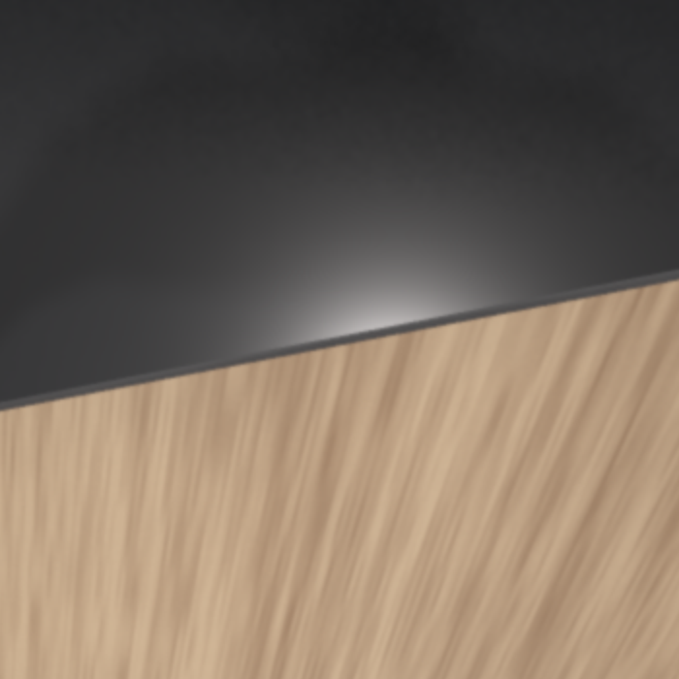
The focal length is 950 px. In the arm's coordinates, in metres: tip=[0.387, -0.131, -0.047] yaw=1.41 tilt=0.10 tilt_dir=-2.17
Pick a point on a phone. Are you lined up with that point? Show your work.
Phone: pixel (210, 144)
Where the gripper would land: (281, 441)
Offset right in the image ≈ -0.007 m
Offset up in the image ≈ 0.039 m
Image right, in the arm's axes = (cos(yaw), sin(yaw)) = (cos(1.41), sin(1.41)) = (0.160, 0.987)
Image up, in the arm's axes = (-sin(yaw), cos(yaw)) = (-0.987, 0.160)
Move = offset right · image right + offset up · image up = -0.007 · (0.160, 0.987) + 0.039 · (-0.987, 0.160) = (-0.040, -0.001) m
Target = tip + move = (0.387, -0.131) + (-0.040, -0.001) = (0.347, -0.132) m
Length of the move = √((-0.040)² + (-0.001)²) = 0.040 m
Lined up (within 0.02 m)? 0.040 ≥ 0.02, so no
